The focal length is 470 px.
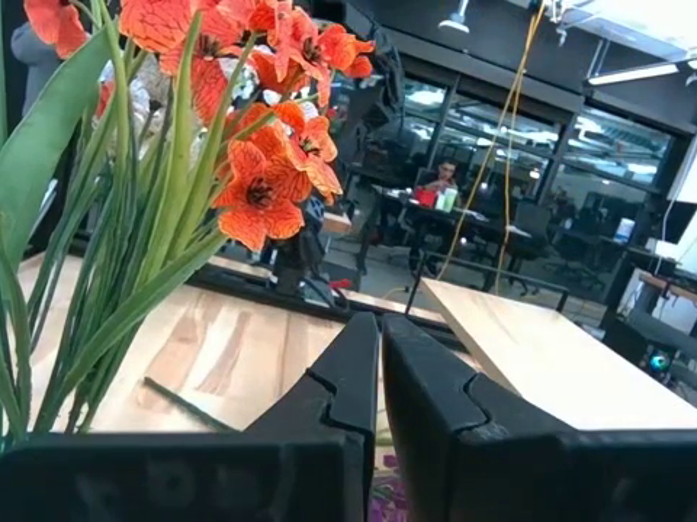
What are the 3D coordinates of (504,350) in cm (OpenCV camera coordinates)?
(13.8, 7.9, 42.0)

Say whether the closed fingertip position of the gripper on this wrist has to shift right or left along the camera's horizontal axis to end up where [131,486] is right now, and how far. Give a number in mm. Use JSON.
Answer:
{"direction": "left", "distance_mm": 26}

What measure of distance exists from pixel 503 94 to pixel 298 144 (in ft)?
14.161

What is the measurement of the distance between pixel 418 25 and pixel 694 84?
97.27 inches

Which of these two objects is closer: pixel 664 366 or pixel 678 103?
pixel 664 366

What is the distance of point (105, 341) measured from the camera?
167 mm

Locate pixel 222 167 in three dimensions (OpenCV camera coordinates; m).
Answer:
(-0.041, -0.031, 0.156)

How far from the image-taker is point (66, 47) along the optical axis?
196 millimetres

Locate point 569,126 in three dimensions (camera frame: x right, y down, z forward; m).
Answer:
(1.936, -1.174, 4.126)

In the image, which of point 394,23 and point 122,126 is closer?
point 122,126

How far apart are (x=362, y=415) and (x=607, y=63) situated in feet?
15.690

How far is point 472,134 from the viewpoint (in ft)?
13.461

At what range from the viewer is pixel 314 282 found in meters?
0.784

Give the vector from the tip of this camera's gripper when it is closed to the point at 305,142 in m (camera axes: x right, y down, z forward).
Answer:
(-0.023, -0.056, 0.045)

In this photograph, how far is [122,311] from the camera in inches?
6.44

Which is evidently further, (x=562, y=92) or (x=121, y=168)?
(x=562, y=92)

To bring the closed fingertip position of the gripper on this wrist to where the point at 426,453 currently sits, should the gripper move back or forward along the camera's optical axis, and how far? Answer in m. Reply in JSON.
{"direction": "back", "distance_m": 0.039}

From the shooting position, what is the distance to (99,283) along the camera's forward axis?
17.7cm

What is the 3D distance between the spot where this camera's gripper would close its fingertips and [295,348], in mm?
534

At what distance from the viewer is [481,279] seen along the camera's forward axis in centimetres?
407.5

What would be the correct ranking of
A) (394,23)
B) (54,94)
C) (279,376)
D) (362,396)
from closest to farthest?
1. (362,396)
2. (54,94)
3. (279,376)
4. (394,23)

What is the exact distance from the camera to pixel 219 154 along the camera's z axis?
0.511 feet

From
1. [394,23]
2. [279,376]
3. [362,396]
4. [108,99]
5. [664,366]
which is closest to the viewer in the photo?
[362,396]

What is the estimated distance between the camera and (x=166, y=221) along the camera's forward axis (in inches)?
6.27

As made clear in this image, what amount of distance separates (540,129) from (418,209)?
1.340 m

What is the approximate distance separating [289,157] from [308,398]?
0.096m

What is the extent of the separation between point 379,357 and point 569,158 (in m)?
4.649
